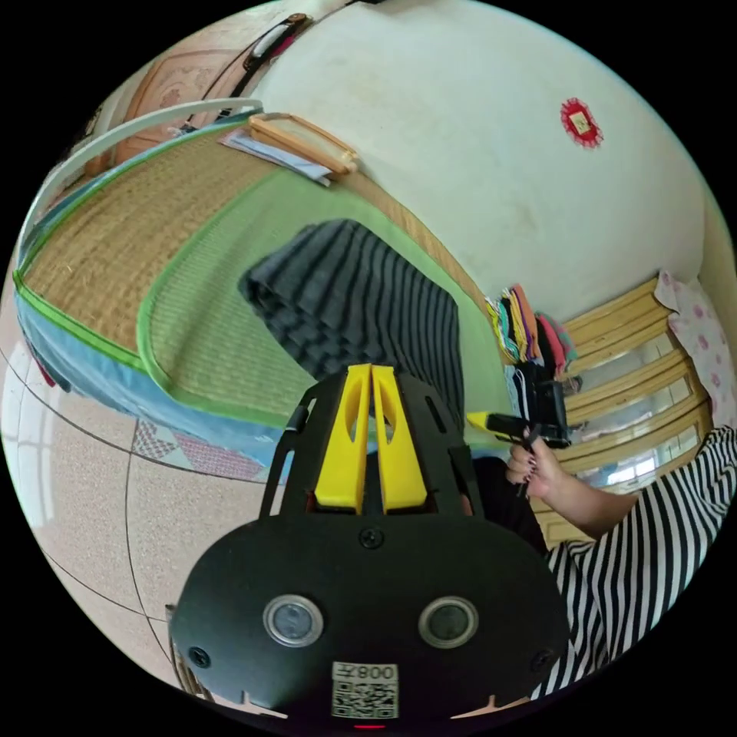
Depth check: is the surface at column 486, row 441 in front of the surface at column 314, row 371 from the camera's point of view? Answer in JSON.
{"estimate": false}

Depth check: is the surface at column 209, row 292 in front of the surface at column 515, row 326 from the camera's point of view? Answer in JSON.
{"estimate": true}

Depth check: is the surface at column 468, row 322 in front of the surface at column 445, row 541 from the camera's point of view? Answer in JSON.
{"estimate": false}

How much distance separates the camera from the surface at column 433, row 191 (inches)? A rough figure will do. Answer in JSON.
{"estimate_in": 31}

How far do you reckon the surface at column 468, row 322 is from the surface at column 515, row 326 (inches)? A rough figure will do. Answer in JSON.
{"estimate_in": 18}

